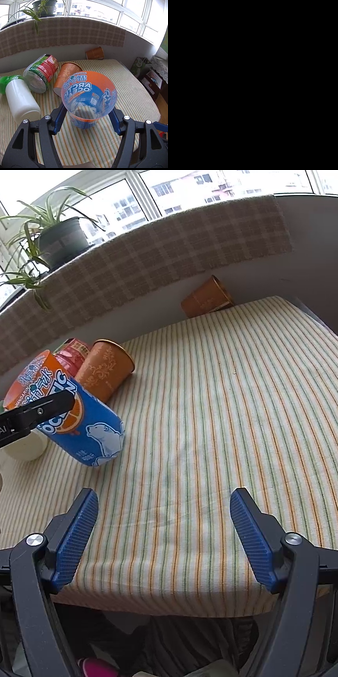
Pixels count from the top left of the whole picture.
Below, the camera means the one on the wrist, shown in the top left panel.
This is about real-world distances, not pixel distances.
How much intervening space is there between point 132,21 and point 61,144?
1.903m

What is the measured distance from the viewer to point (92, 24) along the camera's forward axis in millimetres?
286

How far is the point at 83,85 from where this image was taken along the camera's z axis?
12.2 cm

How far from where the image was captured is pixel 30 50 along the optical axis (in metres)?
0.271

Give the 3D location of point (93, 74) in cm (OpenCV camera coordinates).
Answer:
(1.3, -1.4, 11.2)

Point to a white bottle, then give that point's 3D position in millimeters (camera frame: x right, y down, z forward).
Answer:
[22,99], at (-122, 31, 119)

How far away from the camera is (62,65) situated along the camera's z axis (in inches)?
9.04

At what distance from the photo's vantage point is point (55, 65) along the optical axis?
0.226 metres

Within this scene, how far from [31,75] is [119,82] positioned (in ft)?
1.005

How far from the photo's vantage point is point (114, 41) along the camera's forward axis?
39.1cm

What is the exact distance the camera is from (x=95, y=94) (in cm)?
12.8

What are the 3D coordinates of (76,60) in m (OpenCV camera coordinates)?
(-0.033, -0.106, 0.354)

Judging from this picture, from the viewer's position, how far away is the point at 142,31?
113.0cm

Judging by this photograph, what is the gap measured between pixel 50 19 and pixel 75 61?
0.219 meters

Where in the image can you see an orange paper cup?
(67, 76)

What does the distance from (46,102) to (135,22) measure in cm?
193.5

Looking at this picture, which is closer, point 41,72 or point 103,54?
point 41,72

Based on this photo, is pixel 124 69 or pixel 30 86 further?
pixel 124 69
